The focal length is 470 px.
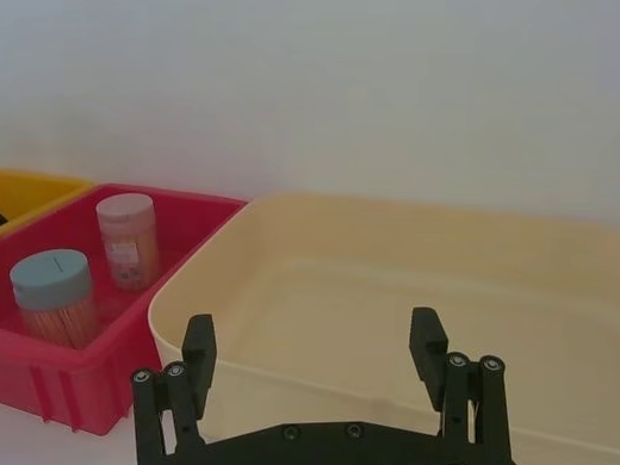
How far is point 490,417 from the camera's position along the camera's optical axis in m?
0.133

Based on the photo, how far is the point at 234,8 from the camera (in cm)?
40.6

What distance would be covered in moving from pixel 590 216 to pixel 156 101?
41.9 cm

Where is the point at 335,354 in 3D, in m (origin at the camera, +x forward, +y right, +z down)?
(0.370, 0.020, 0.096)

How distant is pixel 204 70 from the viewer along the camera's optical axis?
0.439m

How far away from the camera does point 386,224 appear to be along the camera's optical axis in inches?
17.80

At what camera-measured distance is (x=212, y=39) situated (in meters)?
0.424

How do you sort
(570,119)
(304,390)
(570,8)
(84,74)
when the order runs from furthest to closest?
(84,74)
(570,119)
(570,8)
(304,390)

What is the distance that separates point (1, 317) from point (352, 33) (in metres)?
0.380

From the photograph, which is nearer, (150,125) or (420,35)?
(420,35)

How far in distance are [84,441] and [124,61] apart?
1.132ft

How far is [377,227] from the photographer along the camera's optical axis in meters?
0.455

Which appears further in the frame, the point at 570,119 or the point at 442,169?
the point at 442,169

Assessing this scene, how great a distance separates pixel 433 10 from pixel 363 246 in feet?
0.711

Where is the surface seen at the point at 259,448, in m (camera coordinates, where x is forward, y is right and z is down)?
(0.111, -0.012, 0.051)

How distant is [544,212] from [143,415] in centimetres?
39.0

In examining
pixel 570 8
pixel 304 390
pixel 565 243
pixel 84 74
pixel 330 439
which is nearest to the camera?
pixel 330 439

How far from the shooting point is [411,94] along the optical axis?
15.91 inches

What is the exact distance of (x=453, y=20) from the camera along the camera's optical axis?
37.0cm

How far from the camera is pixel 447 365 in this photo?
149mm

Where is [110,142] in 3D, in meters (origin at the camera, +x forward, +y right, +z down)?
(0.500, -0.218, -0.098)

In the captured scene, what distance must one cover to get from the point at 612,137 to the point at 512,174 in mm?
78
